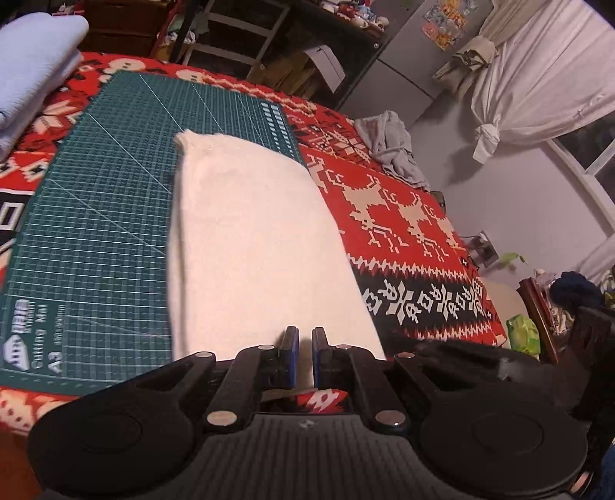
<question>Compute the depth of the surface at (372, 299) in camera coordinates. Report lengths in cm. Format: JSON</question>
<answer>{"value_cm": 28.2}</answer>
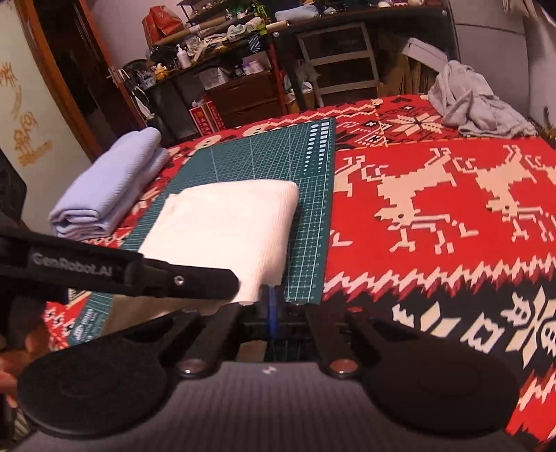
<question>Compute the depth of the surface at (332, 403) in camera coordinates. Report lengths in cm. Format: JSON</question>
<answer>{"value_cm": 4.3}</answer>
